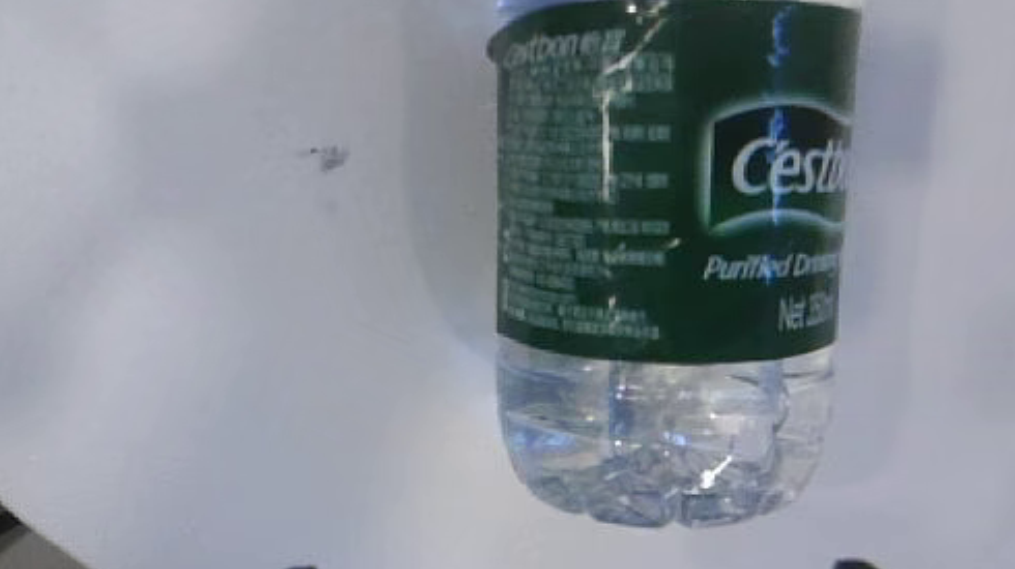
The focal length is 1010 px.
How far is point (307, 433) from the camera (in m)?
0.211
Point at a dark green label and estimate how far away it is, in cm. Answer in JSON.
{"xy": [674, 131], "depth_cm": 14.9}
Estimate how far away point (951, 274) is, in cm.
22.1
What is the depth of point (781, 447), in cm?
16.7
